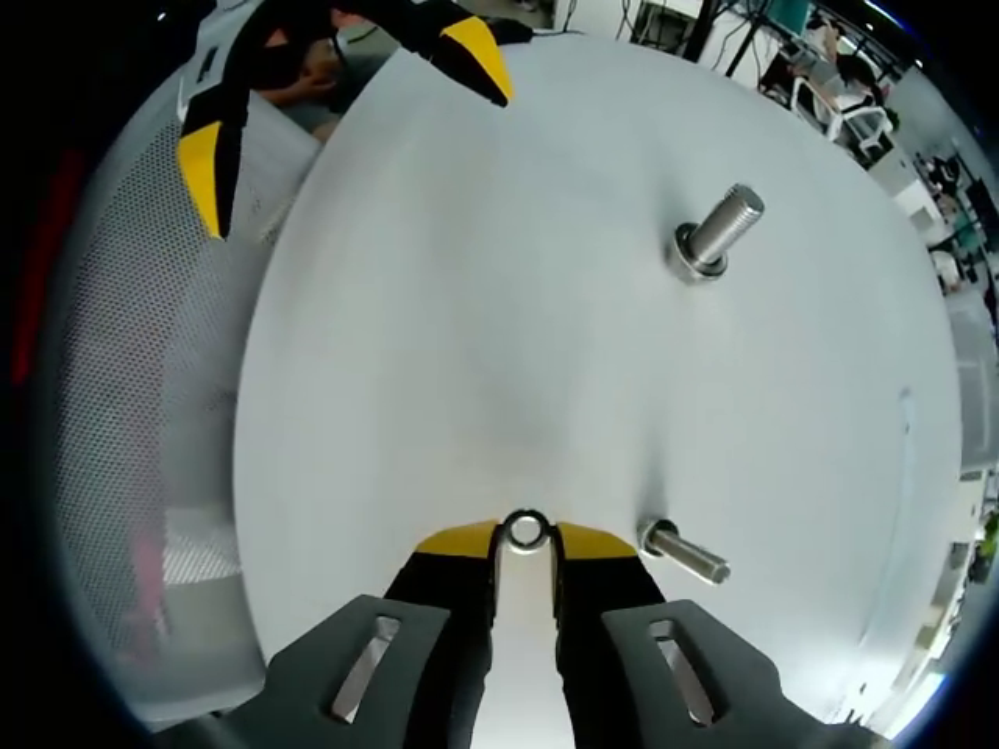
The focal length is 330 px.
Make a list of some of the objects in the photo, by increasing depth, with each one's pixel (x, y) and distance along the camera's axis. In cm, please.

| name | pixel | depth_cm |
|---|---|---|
| silver metal bolt | [656, 537] | 12.8 |
| silver metal bolt | [696, 253] | 14.6 |

